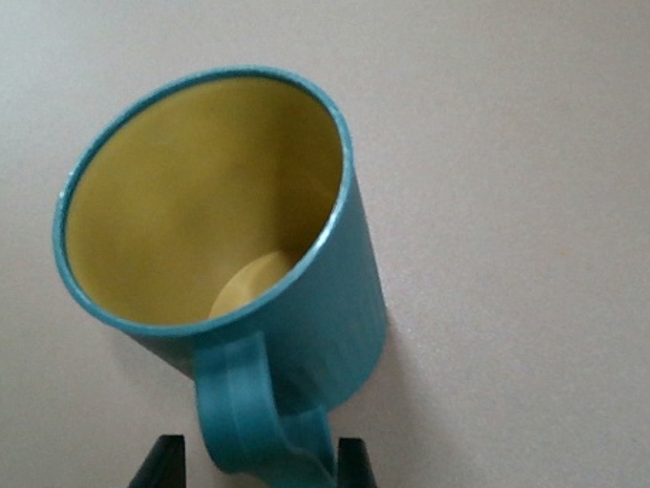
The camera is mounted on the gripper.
(1) How far is the point at (155, 103) away from the cup at (226, 263)? A rough figure will do. Reply in plain English.
Solution: It's about 8 cm.
(2) depth from camera for the point at (13, 391)
A rough figure will do. Reply in plain English.
Solution: It's 23 cm away.
(3) If you measured from the camera, how much farther would the cup at (226, 263) be than the point at (155, 103)? A rough figure will do. Reply in plain English.
Solution: By about 6 cm.
